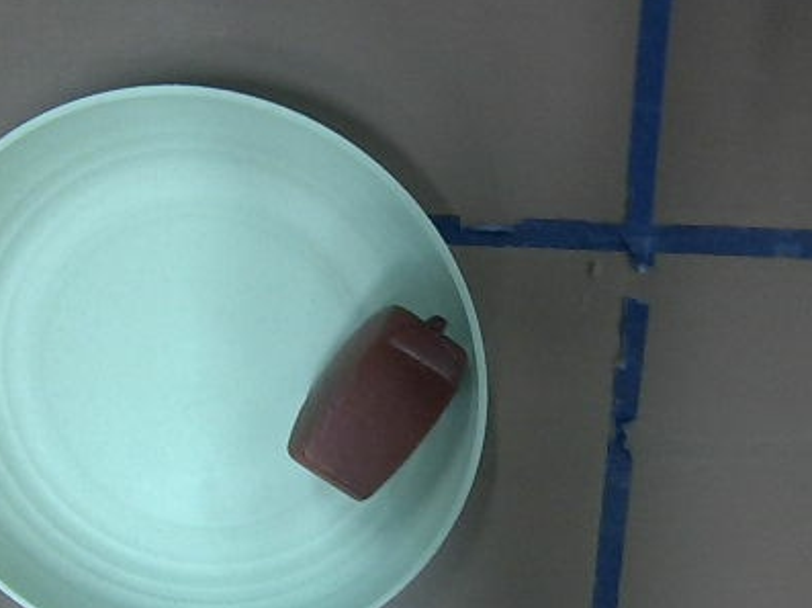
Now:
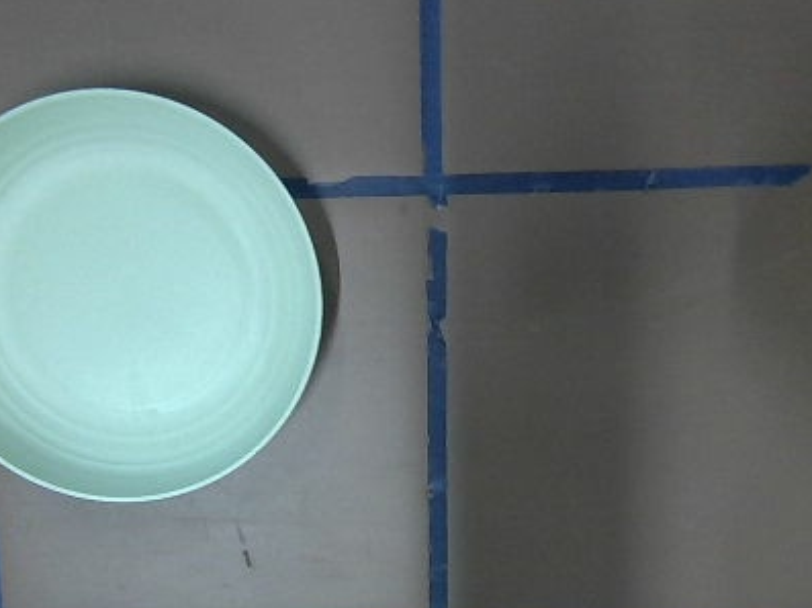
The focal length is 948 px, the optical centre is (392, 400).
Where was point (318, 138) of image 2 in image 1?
[481, 165]
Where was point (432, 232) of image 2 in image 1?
[628, 303]
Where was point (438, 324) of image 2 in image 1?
[625, 429]
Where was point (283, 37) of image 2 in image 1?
[444, 19]
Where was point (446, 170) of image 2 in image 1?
[657, 219]
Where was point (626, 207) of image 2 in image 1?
out of view
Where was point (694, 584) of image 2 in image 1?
out of view
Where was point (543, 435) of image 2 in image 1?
[749, 580]
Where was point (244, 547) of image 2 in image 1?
out of view
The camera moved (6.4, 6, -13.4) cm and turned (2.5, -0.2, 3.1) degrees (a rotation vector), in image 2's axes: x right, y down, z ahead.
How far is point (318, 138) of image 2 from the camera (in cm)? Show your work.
Match in image 1: (481, 165)
Lens distortion: small
With the camera's turn undone = (481, 165) rotated by (-2.5, 0.2, -3.1) degrees = (472, 204)
Shift in x = 472 - 318 = 154 px
Pixels from centre = 472 - 392 = 80 px
Depth = (focal length × move right - pixels from centre × move ahead) / shift = (948 × 6.4 - 80 × (-13.4)) / 154 = (6067.2 - (-1072)) / 154 = 7139.2 / 154 = 46.4 cm
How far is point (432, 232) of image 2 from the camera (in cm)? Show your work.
Match in image 1: (628, 303)
Lens distortion: small
With the camera's turn undone = (628, 303) rotated by (-2.5, 0.2, -3.1) degrees = (626, 332)
Shift in x = 626 - 432 = 194 px
Pixels from centre = 626 - 392 = 234 px
Depth = (focal length × move right - pixels from centre × move ahead) / shift = (948 × 6.4 - 234 × (-13.4)) / 194 = (6067.2 - (-3135.6)) / 194 = 9202.8 / 194 = 47.4 cm
